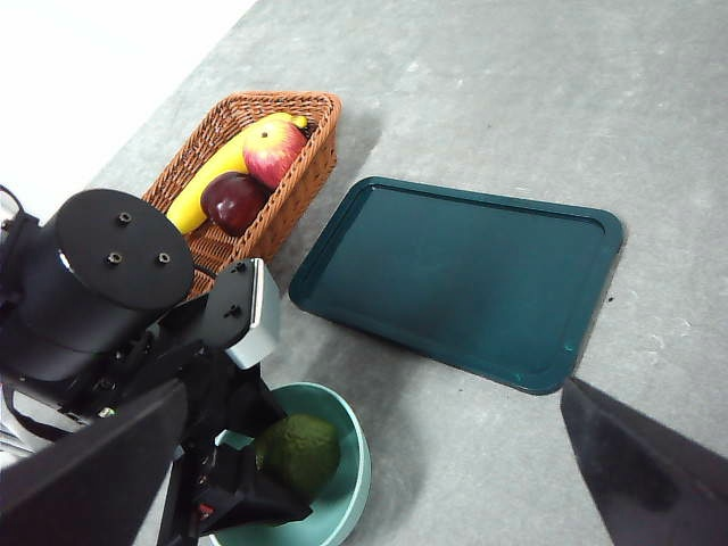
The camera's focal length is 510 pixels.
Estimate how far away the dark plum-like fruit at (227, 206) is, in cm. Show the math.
Real size ≈ 6.1 cm
Endpoints: (214, 223), (251, 177)
Apparent size = sqrt((251 - 214)^2 + (223 - 177)^2) = 59 px
Distance from the camera = focal length * real size / apparent size = 510 * 6.1 / 59 = 52.7 cm
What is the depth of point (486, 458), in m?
0.348
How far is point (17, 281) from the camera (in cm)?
21.4
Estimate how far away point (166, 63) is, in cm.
83.3
